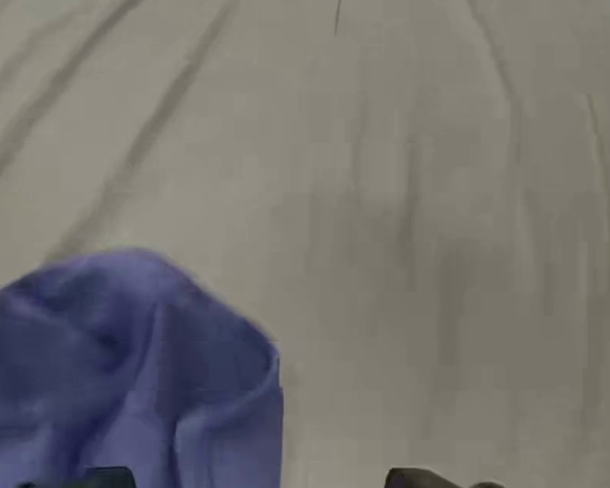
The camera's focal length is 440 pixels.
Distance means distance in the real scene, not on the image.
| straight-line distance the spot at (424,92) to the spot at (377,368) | 0.22 m |
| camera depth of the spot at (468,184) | 0.27 m |
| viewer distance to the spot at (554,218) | 0.26 m |
